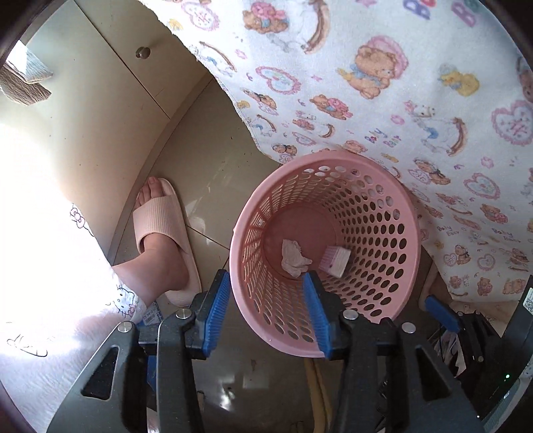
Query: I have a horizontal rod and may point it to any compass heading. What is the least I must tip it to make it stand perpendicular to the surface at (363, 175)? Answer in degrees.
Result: 9°
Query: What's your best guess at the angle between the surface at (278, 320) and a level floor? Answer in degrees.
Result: 83°
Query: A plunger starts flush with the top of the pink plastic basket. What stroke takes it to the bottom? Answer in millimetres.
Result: 209 mm
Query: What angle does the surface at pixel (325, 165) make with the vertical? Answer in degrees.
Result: 10°
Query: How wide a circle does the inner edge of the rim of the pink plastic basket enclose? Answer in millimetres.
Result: 222 mm
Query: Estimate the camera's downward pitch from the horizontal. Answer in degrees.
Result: 88°
